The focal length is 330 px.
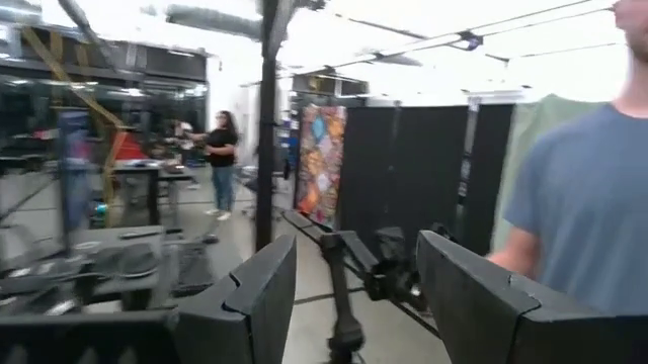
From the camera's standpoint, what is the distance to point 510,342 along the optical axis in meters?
0.06

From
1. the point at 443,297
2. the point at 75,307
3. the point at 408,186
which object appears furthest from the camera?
the point at 408,186

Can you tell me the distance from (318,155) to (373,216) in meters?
1.22

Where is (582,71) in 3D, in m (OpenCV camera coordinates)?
(2.693, -1.201, 3.409)

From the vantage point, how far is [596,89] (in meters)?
3.33

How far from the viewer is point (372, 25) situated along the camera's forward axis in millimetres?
3995

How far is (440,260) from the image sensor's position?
0.288 ft

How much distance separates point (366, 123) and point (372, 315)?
75.46 inches

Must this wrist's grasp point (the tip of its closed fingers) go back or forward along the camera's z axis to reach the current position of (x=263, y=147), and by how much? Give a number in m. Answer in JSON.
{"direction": "forward", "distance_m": 0.547}

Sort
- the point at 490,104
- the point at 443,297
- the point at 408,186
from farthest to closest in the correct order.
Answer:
the point at 408,186 > the point at 490,104 > the point at 443,297

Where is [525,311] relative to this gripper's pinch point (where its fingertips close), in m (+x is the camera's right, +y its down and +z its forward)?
(0.026, 0.004, -0.051)

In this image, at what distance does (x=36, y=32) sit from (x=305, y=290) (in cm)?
476.9

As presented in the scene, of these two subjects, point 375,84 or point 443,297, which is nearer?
point 443,297

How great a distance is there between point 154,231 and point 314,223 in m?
3.28

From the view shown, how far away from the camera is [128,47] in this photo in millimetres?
4477

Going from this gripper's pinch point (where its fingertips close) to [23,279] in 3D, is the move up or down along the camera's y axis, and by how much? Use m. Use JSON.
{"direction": "down", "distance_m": 0.106}

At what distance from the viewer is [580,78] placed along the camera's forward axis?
342.7 cm

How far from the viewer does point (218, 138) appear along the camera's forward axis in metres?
3.86

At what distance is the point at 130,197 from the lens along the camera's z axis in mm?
3401

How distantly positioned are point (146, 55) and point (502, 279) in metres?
5.48

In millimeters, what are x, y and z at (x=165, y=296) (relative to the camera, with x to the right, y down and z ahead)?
(-546, 378, 1103)

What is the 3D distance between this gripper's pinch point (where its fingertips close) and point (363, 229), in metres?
3.54

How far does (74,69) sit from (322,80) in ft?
11.12

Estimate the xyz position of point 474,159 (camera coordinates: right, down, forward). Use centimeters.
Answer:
(109.0, -19.2, 241.1)

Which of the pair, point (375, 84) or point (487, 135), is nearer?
point (487, 135)

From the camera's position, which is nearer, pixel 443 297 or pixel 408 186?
pixel 443 297

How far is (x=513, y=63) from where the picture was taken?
3906 mm
